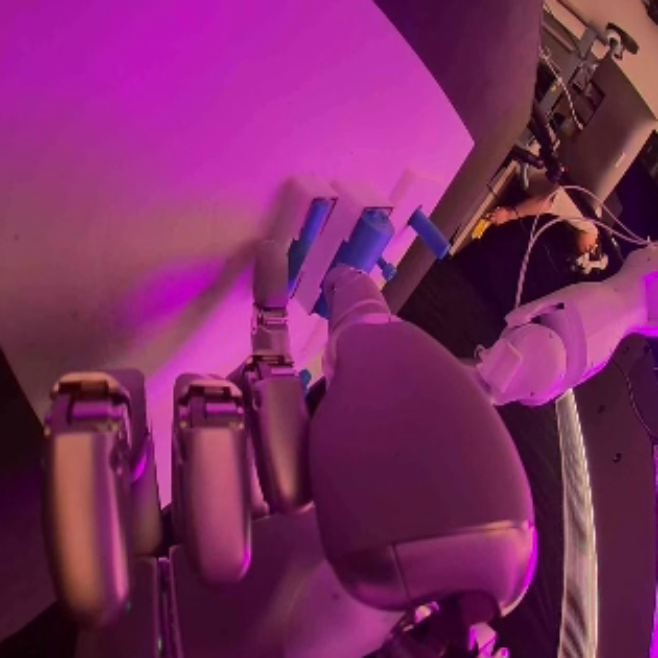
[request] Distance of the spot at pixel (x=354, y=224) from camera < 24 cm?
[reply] yep
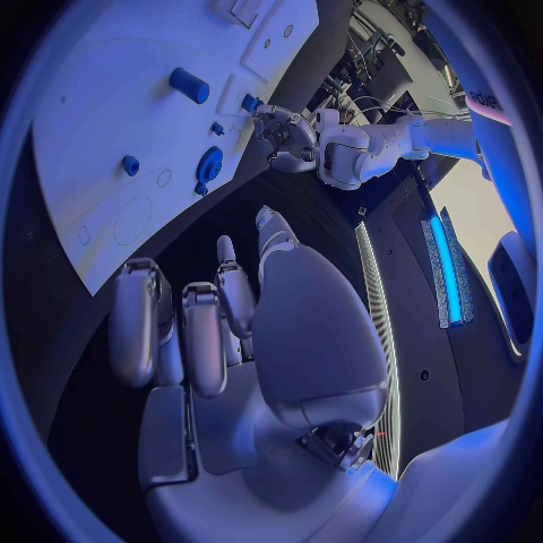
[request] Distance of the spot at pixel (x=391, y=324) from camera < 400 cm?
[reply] yep
